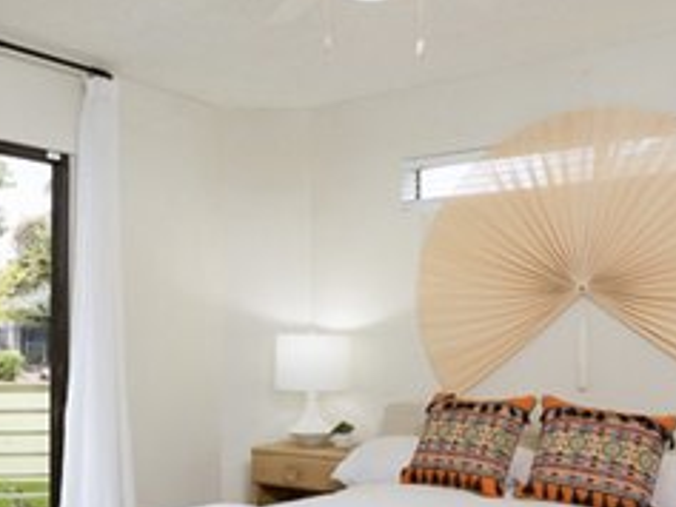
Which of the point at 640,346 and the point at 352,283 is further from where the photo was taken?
the point at 352,283

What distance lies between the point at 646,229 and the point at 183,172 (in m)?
2.29

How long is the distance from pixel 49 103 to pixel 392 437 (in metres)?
2.26

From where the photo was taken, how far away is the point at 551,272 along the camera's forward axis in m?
4.23

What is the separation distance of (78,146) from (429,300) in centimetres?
189

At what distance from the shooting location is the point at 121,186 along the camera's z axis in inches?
174

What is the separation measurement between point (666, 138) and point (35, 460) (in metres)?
3.22

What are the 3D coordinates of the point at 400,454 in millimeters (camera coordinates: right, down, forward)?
(267, 891, 3905)

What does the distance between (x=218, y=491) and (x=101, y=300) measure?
139 centimetres

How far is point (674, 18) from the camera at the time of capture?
13.0 ft

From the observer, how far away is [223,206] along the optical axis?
504cm

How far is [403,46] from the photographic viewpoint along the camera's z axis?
4.16 metres

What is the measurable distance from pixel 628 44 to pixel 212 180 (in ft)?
7.09

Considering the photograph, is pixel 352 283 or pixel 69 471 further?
pixel 352 283

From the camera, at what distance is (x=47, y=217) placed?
4.30m

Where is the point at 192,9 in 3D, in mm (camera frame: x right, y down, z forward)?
(-591, -954, 3615)

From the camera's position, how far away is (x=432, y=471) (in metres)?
3.64

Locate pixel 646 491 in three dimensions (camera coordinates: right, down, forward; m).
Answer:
(1.08, 0.86, 3.26)

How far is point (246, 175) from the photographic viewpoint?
509 cm

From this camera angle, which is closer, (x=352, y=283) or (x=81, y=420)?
(x=81, y=420)

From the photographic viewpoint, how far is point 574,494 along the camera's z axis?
10.9ft
